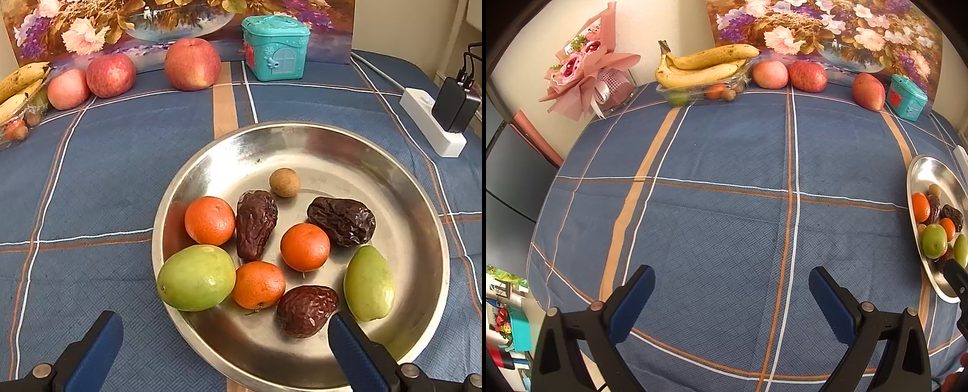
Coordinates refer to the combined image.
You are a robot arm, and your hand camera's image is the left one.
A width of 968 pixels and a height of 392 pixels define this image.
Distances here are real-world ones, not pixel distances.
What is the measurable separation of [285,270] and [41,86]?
45.5 cm

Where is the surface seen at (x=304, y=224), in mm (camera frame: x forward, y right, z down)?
(194, 46, 21)

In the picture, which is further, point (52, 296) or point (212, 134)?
point (212, 134)

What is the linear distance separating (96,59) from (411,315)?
49.1cm

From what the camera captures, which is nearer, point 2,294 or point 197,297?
point 197,297

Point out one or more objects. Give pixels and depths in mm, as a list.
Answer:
- small brown longan (284, 181): 231 mm
- steel dish (420, 210): 205 mm
- wrinkled dark date (307, 311): 156 mm

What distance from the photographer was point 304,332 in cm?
15.4

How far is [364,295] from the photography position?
160 mm

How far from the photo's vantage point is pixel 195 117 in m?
0.308

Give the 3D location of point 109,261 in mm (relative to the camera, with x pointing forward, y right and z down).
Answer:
(209, -113, 53)

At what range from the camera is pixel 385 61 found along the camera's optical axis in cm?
44.4

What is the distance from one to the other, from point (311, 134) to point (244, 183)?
83mm

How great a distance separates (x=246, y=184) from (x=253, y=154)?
0.103 feet

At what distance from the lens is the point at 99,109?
344mm

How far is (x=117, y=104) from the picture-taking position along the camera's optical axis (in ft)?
1.138

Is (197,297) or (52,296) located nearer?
(197,297)

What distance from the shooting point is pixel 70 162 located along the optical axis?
284 millimetres

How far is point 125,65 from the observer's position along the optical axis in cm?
34.5
